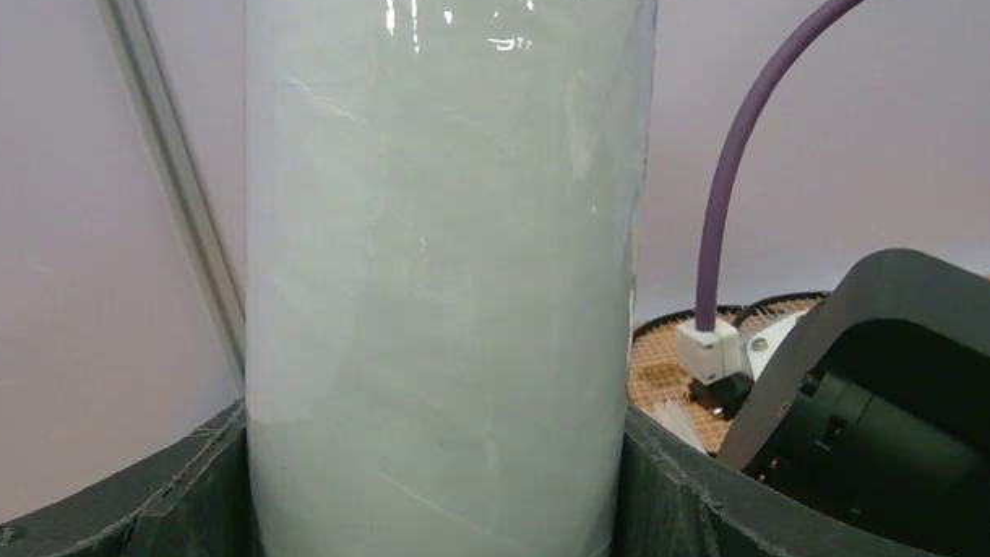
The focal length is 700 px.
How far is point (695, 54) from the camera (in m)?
0.604
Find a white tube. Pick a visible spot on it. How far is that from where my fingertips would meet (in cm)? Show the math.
Where the fingertips would meet: at (436, 403), depth ≈ 14.9 cm
White tube: at (451, 38), depth ≈ 8.1 cm
Forward = object depth − fingertip depth = 8.1 − 14.9 = -6.8 cm
Right of the fingertips ≈ 0.2 cm
Down from the fingertips ≈ -5.0 cm
Distance = √(forward² + right² + down²) = √((-6.8)² + 0.2² + (-5.0)²) = 8.4 cm
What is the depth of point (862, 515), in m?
0.140
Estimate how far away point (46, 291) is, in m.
0.475
